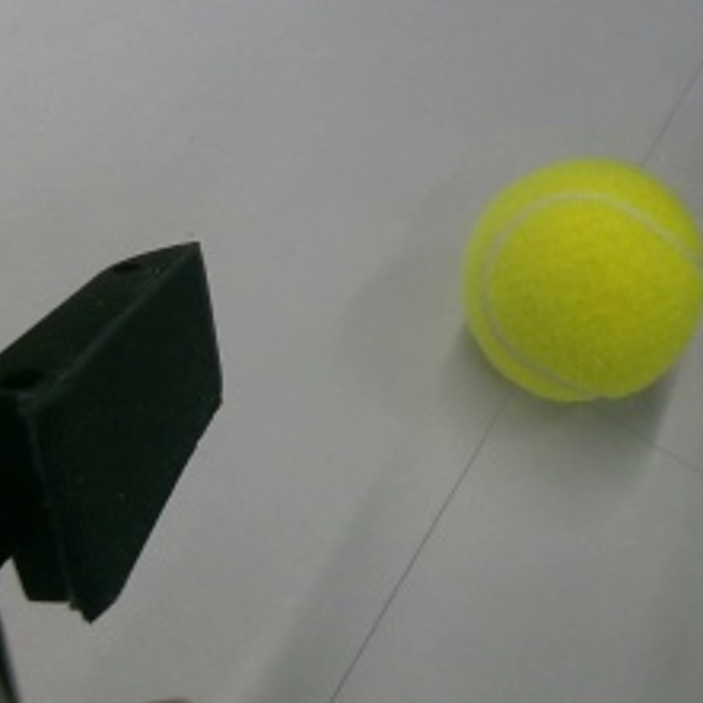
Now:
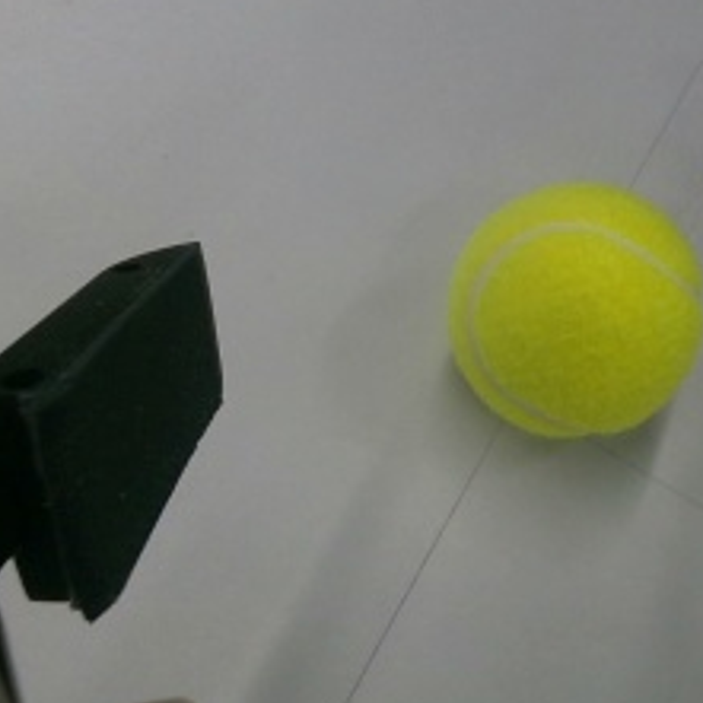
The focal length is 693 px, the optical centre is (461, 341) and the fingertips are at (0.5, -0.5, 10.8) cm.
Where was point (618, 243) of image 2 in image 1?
[624, 211]
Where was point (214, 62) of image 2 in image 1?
[232, 56]
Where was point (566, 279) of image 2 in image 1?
[575, 244]
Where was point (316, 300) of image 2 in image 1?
[330, 278]
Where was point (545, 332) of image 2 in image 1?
[555, 294]
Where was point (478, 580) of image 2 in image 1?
[484, 544]
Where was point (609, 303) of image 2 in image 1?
[615, 266]
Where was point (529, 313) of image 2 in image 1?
[540, 276]
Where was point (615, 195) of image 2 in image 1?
[622, 169]
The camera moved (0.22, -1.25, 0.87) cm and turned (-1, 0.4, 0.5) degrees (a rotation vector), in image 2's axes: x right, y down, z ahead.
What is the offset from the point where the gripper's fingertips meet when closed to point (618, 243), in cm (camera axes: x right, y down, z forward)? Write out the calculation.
In image 1: (624, 211)
Lens distortion: small
With the camera's turn undone = (624, 211) rotated by (1, -0.4, -0.5) degrees = (618, 197)
Disparity in y = 197 - 243 = -46 px
Pixels from centre = 197 - 341 = -144 px
Depth = (focal length * move down - pixels from centre * move ahead) / disparity = (693 * (-1.25) - (-144) * 0.87) / (-46) = (-866.25 - (-125.28)) / (-46) = -740.97 / (-46) = 16.1 cm
Right of the camera = (x - centre x) * depth / focal length = (618 - 461) * 16.1 / 693 = 3.6 cm
Down from the camera = (y - centre y) * depth / focal length = (243 - 341) * 16.1 / 693 = -2.3 cm
Offset = (right, down, depth) - fingertips = (3.6, -2.3, 16.1) - (0.5, -0.5, 10.8) = (3.1, -1.8, 5.3) cm
Would closing now pinch that exact spot? no
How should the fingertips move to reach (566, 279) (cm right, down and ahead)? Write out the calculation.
In image 1: (575, 244)
Lens distortion: small
With the camera's turn undone = (575, 244) rotated by (1, -0.4, -0.5) degrees = (569, 231)
Disparity in y = 231 - 279 = -48 px
Pixels from centre = 231 - 341 = -110 px
Depth = (focal length * move down - pixels from centre * move ahead) / disparity = (693 * (-1.25) - (-110) * 0.87) / (-48) = (-866.25 - (-95.7)) / (-48) = -770.55 / (-48) = 16.1 cm
Right of the camera = (x - centre x) * depth / focal length = (566 - 461) * 16.1 / 693 = 2.4 cm
Down from the camera = (y - centre y) * depth / focal length = (279 - 341) * 16.1 / 693 = -1.4 cm
Offset = (right, down, depth) - fingertips = (2.4, -1.4, 16.1) - (0.5, -0.5, 10.8) = (1.9, -0.9, 5.3) cm
Would closing now pinch that exact spot? no
